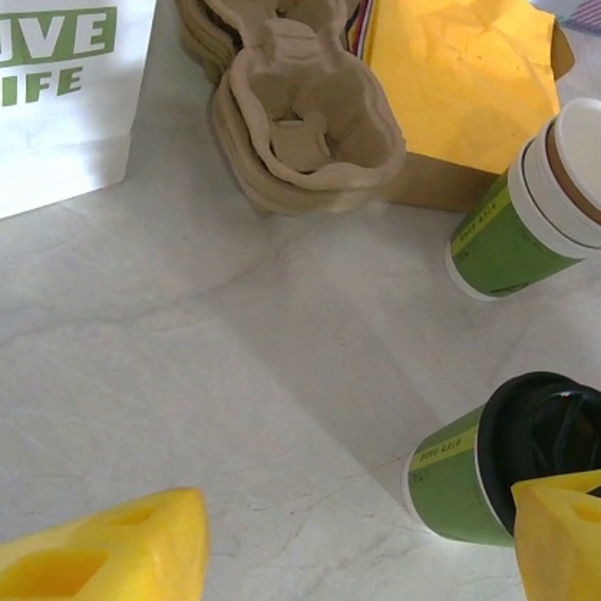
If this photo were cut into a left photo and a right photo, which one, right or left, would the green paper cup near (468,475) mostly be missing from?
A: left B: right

A

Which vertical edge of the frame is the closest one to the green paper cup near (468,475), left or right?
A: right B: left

A

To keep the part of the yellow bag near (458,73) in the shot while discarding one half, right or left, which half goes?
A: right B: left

B

